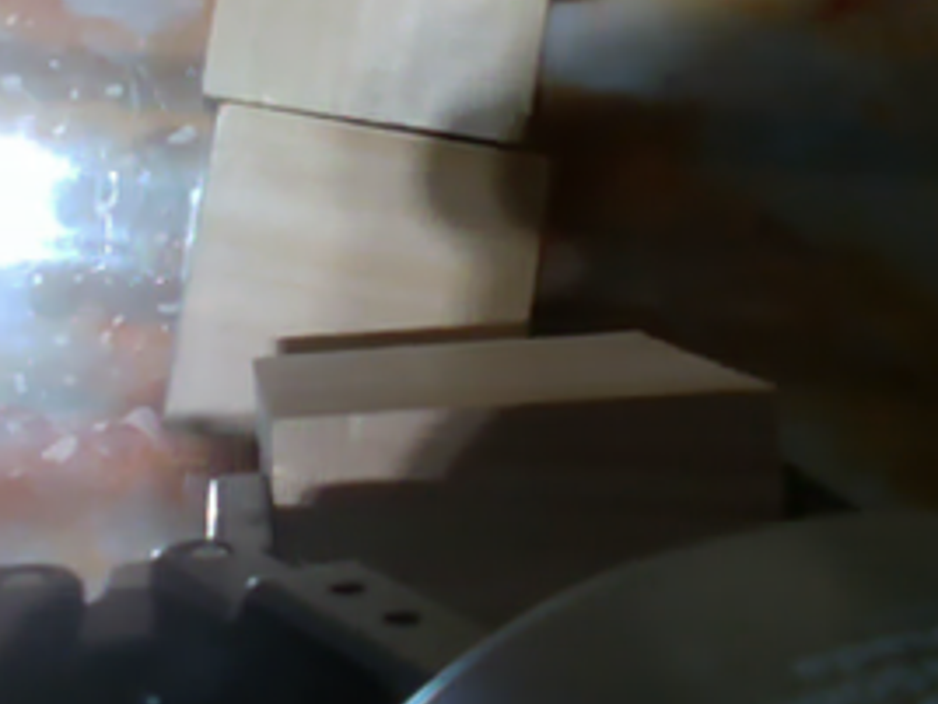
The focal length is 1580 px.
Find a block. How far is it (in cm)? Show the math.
Position in the image: (383, 36)
Endpoints: (217, 6), (538, 58)
Span in the image = sqrt((538 - 217)^2 + (58 - 6)^2) = 325 px
Real span: about 5.8 cm
Distance = focal length * real span / span in the image = 1580 * 5.8 / 325 = 28.2 cm
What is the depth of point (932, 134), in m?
0.34
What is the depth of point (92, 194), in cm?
33.3
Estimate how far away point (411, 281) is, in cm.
27.7
